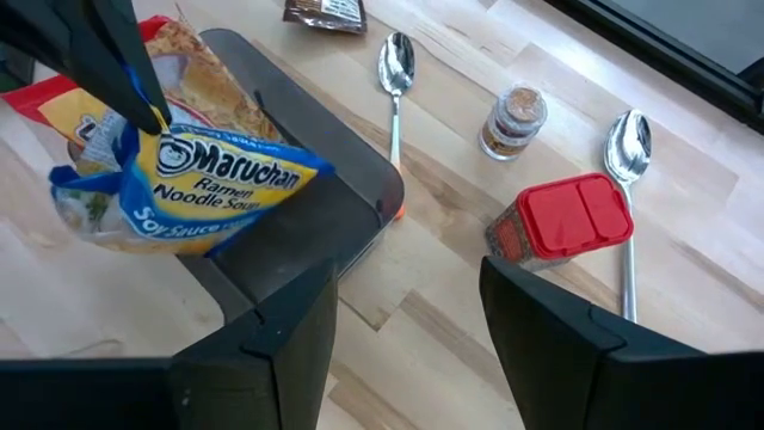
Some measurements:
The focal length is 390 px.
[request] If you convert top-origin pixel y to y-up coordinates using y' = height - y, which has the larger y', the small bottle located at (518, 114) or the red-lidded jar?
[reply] The small bottle
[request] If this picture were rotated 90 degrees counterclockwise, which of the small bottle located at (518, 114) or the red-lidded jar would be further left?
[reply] The small bottle
